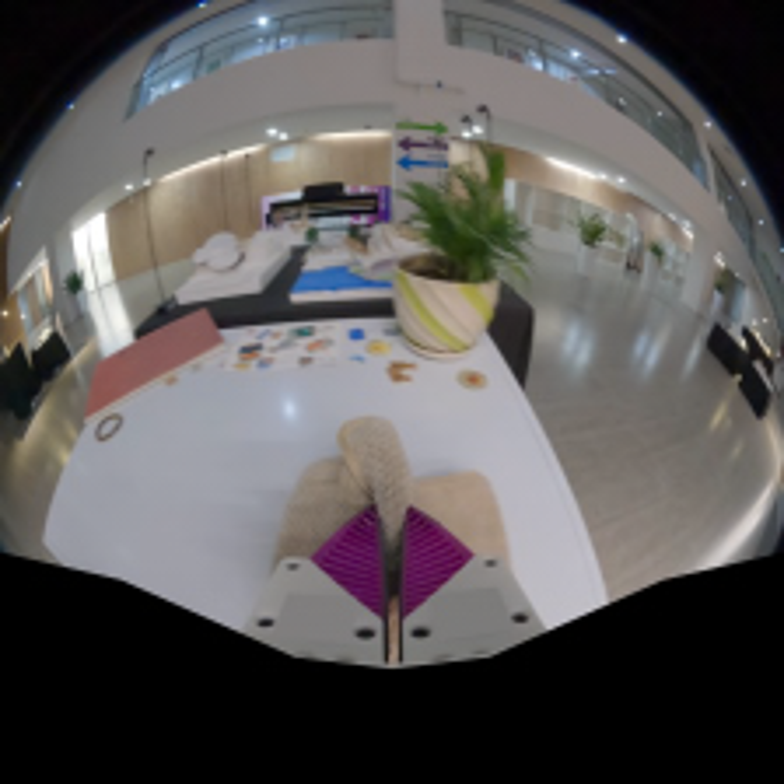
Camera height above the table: 29.7 cm
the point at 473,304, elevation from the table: 11.4 cm
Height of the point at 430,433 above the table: 0.0 cm
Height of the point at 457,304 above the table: 11.5 cm
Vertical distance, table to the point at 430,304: 11.0 cm
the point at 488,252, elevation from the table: 19.4 cm
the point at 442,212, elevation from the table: 24.2 cm
